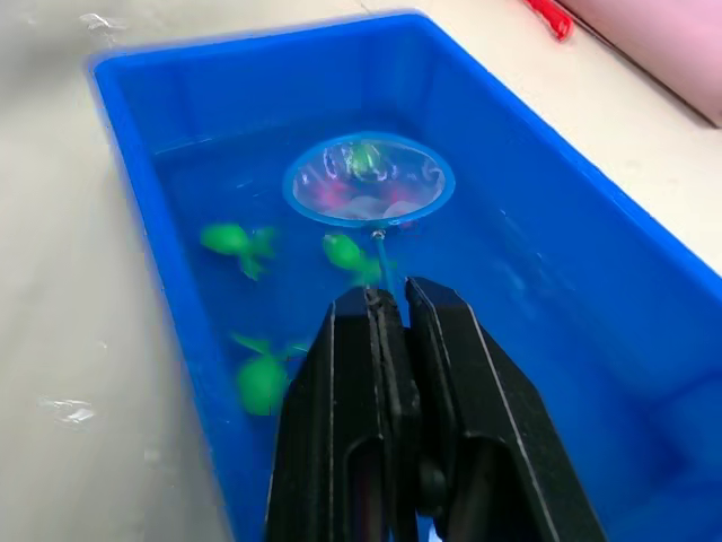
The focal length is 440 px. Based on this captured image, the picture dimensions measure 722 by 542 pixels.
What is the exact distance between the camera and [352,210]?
21.1 cm

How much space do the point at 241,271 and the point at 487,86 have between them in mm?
175

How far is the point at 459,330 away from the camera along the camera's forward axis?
7.0cm

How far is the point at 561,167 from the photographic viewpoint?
0.23 meters

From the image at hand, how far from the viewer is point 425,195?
206 millimetres

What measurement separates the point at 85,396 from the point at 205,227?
100 millimetres

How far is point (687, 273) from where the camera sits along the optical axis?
0.19 metres

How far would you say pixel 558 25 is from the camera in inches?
18.72

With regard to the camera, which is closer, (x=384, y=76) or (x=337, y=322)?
(x=337, y=322)

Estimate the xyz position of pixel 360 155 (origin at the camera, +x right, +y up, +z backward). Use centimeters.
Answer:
(0.0, 5.8, -22.7)

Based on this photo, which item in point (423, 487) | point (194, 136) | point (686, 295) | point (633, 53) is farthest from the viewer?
point (633, 53)

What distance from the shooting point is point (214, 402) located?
5.28 inches

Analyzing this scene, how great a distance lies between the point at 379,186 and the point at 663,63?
1.284ft

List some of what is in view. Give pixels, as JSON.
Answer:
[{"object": "mesh", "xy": [368, 180]}]

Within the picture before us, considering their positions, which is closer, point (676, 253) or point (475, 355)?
point (475, 355)

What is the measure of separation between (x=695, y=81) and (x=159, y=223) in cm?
48.3

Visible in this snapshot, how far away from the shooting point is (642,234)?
7.92 inches

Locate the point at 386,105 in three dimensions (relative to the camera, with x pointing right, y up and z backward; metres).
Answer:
(0.017, 0.111, -0.302)
